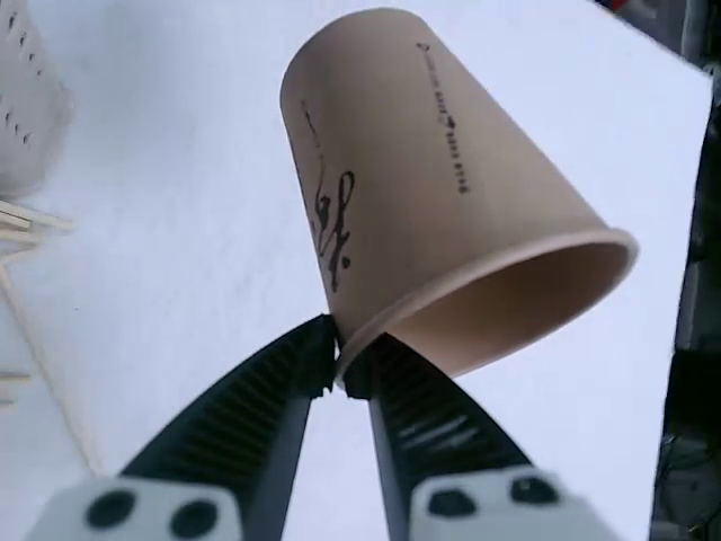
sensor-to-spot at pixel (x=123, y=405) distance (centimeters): 29
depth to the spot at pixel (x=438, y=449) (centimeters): 9
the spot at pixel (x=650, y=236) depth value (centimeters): 47
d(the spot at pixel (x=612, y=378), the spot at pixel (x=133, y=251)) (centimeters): 39
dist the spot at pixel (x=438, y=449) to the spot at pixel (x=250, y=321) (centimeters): 25
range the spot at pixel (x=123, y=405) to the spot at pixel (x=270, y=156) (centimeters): 18
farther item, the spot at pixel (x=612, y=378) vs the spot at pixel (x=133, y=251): spot at pixel (x=612, y=378)
